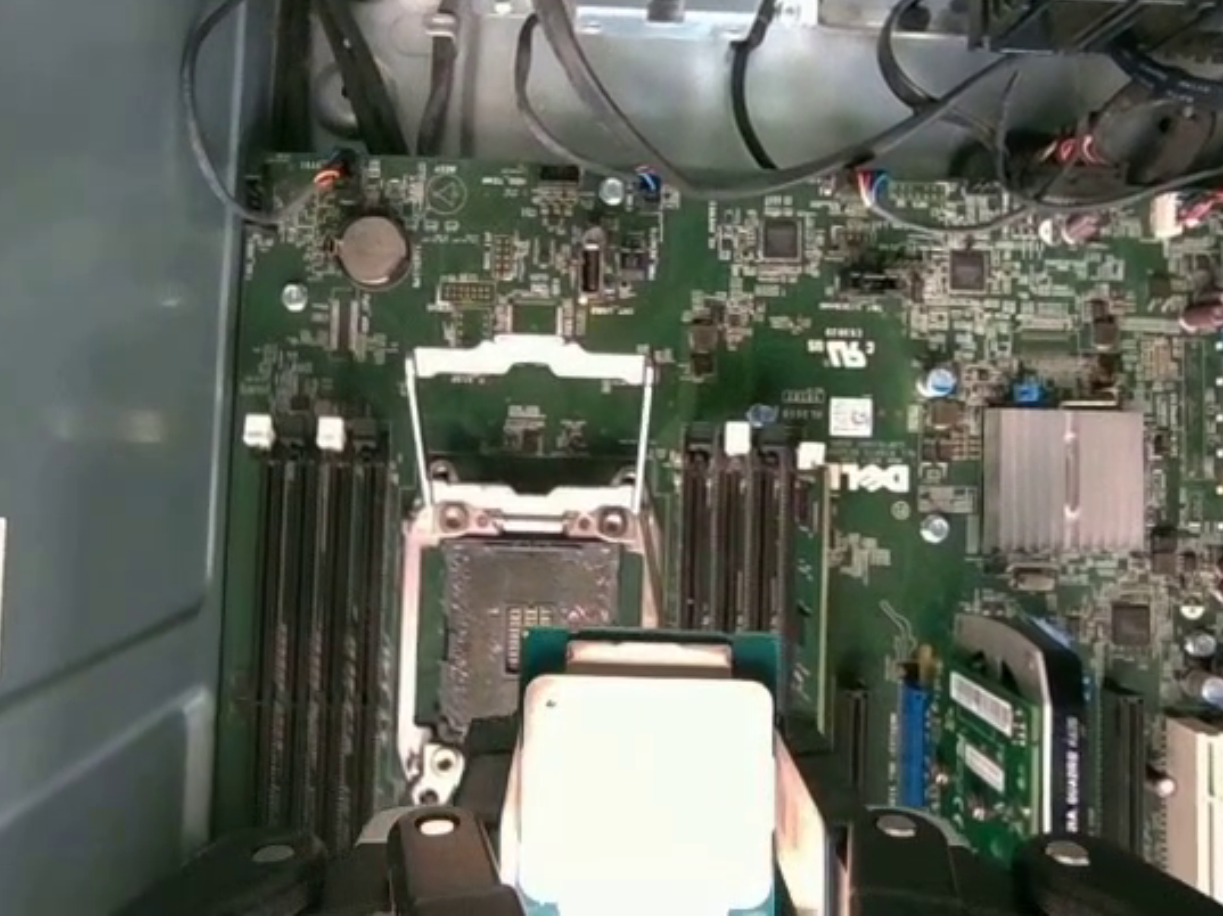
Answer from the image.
How far from the camera would you say the silver heatsink at pixel x=1062, y=470 is? No need to be exact.
Maybe 261 mm.

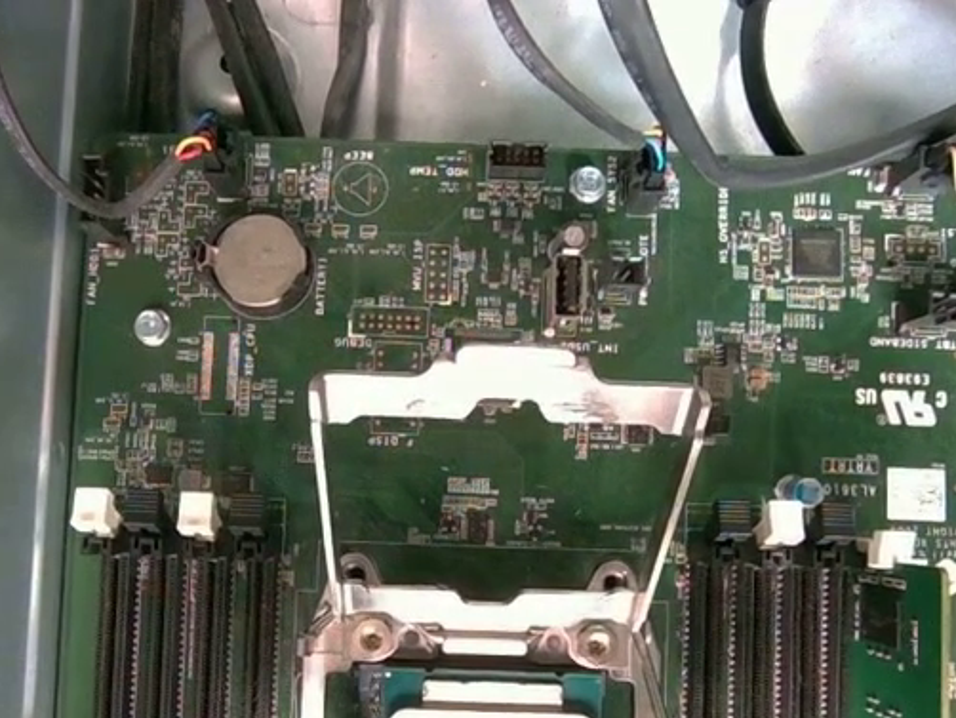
How far from the camera would you say the green motherboard at pixel x=861, y=328 is? No need to be exact.
Maybe 167 mm.

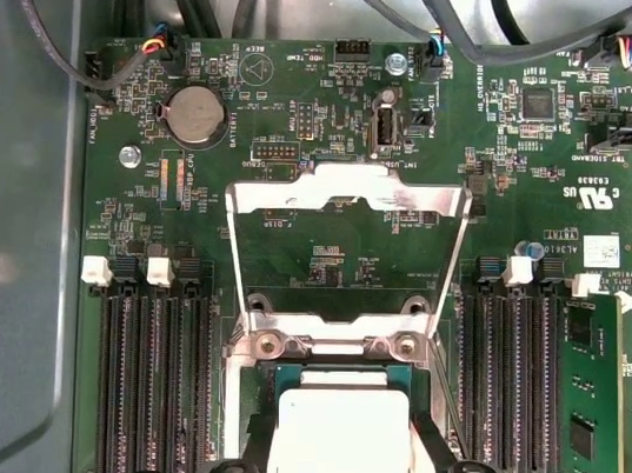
How far from the camera would you say the chip at pixel x=537, y=105 is? No need to be exact.
Maybe 168 mm.

